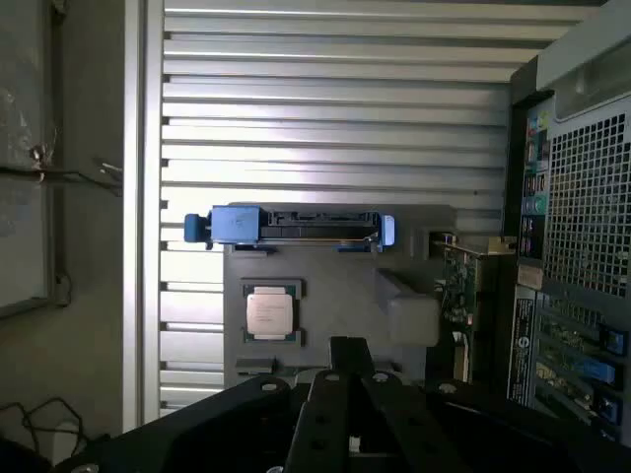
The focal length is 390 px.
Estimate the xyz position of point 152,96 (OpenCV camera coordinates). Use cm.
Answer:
(-15.5, -13.9, 36.8)

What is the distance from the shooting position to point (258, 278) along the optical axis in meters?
0.365

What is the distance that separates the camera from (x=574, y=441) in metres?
0.084

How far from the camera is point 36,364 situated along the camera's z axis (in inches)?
48.59

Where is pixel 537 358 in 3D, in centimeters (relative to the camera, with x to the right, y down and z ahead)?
(20.0, 10.5, 34.5)

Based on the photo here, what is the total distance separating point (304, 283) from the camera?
1.198ft

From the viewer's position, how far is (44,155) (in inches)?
21.93

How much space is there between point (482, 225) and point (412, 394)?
0.306 metres

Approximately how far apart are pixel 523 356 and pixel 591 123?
208 mm

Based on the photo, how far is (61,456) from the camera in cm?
124.4

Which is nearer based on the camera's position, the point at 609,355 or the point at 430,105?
the point at 609,355

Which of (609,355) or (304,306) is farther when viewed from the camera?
(304,306)

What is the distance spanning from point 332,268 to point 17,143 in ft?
3.566

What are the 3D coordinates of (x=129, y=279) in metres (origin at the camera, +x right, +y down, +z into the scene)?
(-0.180, 0.037, 0.375)

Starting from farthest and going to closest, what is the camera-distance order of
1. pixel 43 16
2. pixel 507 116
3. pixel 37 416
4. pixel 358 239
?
1. pixel 37 416
2. pixel 43 16
3. pixel 507 116
4. pixel 358 239

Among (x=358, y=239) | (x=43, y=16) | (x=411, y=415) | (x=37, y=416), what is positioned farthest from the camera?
(x=37, y=416)

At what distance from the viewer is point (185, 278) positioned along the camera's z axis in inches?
14.81

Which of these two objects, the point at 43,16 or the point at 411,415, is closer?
the point at 411,415

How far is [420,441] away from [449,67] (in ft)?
1.195

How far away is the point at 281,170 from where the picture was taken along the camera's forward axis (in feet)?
1.216

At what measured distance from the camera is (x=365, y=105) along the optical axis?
0.365m

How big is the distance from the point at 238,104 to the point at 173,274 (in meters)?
0.175

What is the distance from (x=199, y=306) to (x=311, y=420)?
31.2 centimetres
